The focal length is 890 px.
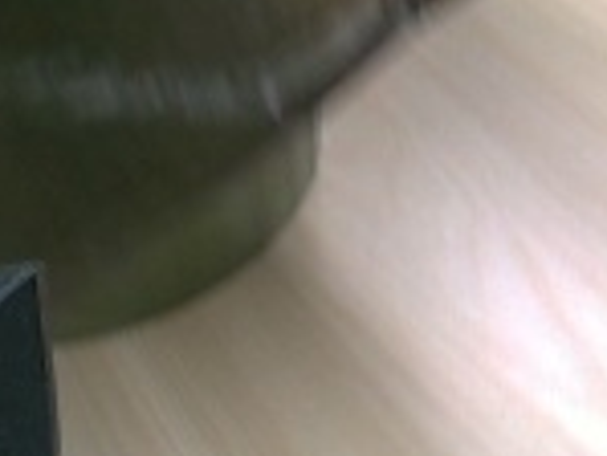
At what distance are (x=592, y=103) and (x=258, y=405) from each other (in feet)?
0.529

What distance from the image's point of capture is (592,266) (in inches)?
10.34

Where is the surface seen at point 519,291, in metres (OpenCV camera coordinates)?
(0.065, 0.019, 0.260)

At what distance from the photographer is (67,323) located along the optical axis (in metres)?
0.258

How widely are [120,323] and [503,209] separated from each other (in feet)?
0.404

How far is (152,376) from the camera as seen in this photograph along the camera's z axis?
255 mm

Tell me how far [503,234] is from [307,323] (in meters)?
0.068

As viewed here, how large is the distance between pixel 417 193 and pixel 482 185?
0.072ft

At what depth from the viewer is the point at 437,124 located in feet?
1.016

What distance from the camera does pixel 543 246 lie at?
0.269 meters

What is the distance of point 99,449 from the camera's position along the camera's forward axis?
0.241 m

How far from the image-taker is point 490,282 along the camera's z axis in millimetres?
262

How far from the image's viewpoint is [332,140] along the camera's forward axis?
1.017 ft

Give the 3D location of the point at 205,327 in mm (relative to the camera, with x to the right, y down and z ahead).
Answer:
(-28, 29, 264)

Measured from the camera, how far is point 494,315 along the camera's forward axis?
0.255 m

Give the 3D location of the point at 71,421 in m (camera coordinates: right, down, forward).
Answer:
(-0.062, 0.053, 0.248)

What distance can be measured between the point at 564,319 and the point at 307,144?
0.335 ft

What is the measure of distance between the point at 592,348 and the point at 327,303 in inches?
3.06
